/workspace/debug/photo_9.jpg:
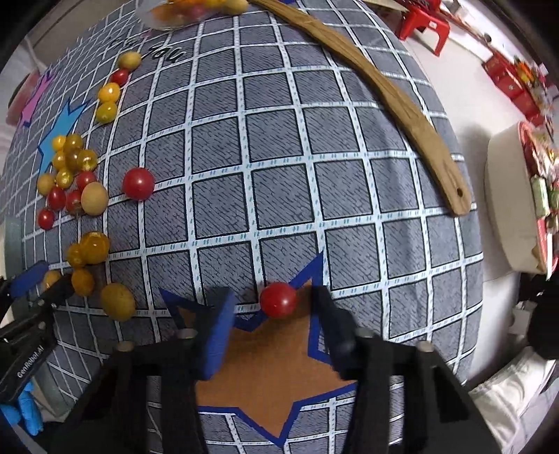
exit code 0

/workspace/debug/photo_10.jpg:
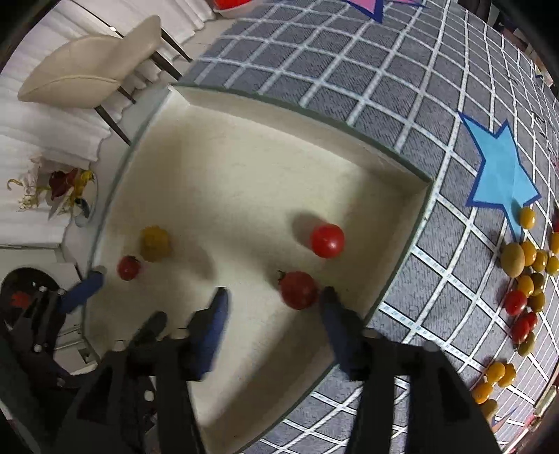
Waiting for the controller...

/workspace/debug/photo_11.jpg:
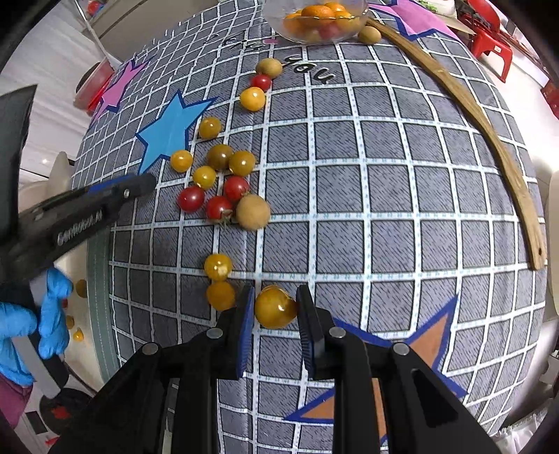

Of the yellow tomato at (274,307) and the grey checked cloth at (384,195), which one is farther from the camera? the grey checked cloth
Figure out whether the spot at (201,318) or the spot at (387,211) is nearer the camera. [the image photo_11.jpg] the spot at (387,211)
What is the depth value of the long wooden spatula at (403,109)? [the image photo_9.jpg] 12.1 cm
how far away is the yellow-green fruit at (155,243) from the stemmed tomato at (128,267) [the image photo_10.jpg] 4.6 cm
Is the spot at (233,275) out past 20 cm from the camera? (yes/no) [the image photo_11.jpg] no
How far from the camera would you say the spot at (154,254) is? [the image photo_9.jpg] 12.6 cm
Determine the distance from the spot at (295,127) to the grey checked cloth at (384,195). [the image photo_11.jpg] 9.1 cm
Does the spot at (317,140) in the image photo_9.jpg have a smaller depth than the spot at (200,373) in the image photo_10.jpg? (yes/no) no
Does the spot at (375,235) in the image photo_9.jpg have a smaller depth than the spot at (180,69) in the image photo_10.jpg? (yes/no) yes
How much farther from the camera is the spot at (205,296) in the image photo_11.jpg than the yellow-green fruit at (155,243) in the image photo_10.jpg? 3.1 cm
